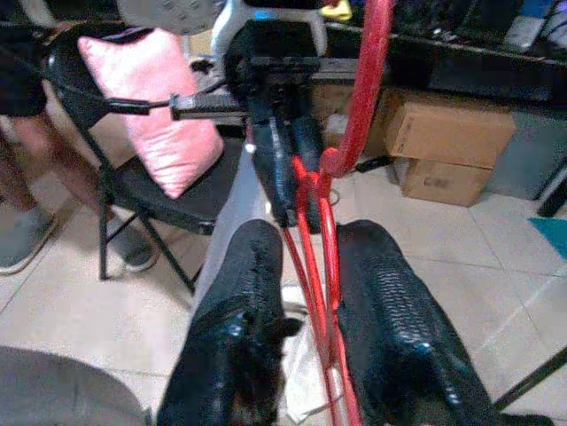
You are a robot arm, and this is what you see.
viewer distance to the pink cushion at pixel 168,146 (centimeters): 88.0
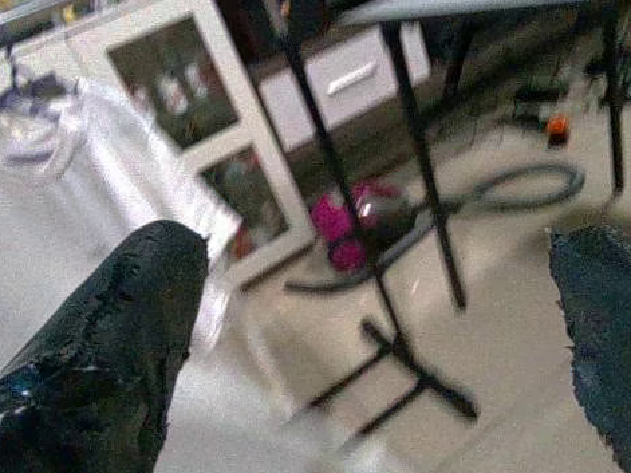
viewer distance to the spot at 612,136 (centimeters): 125.0
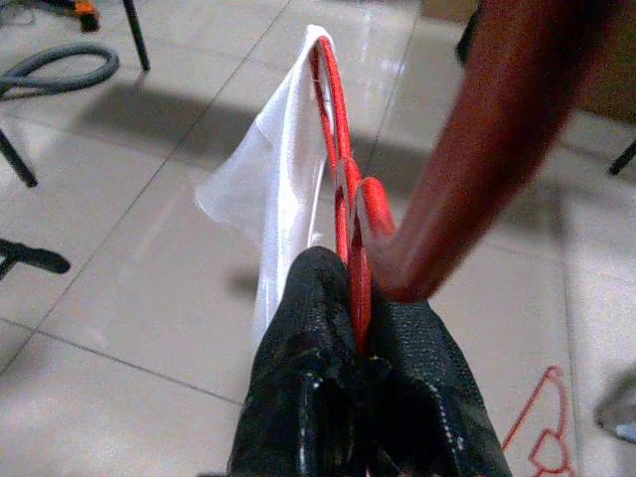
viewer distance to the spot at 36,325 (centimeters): 83.5
